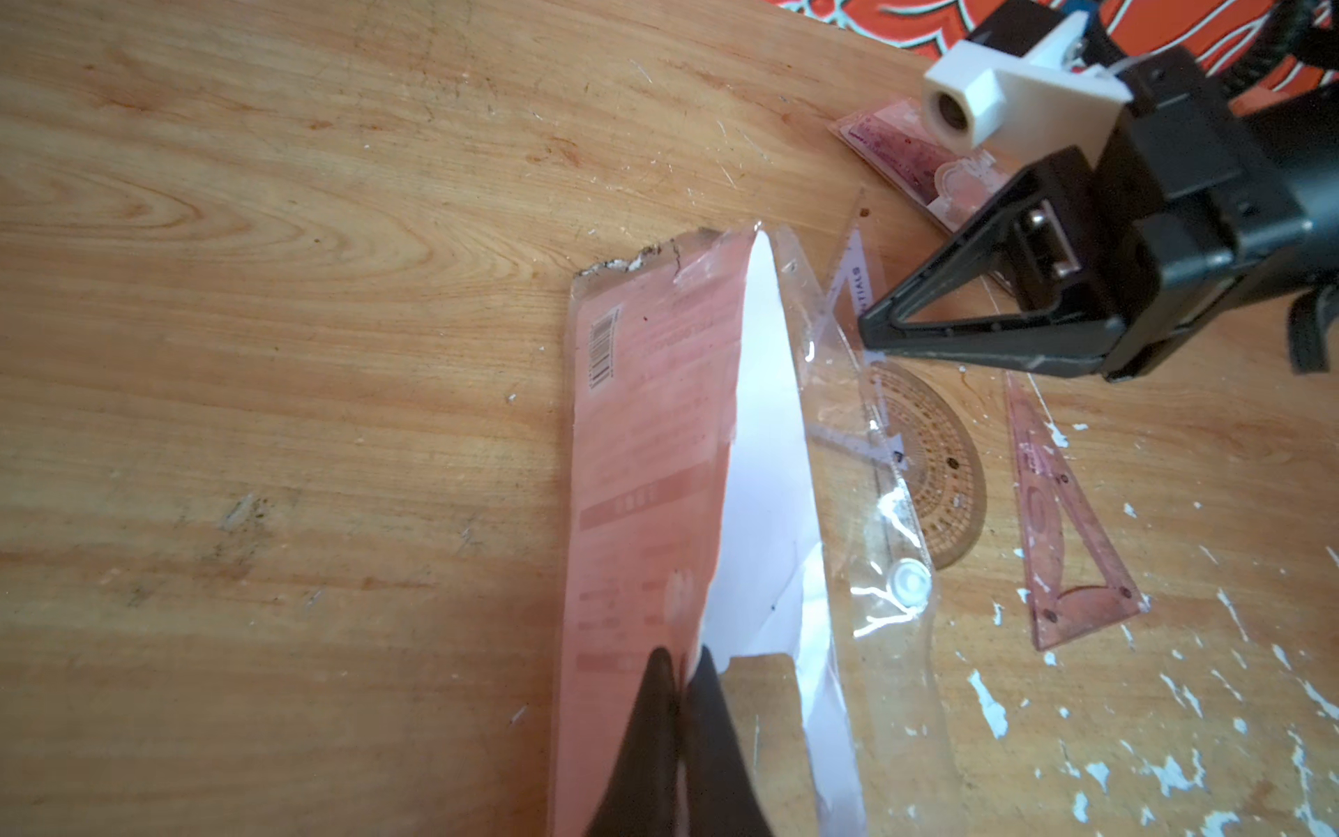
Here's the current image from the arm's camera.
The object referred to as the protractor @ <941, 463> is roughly 8 cm long.
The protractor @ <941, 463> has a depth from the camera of 22 cm.
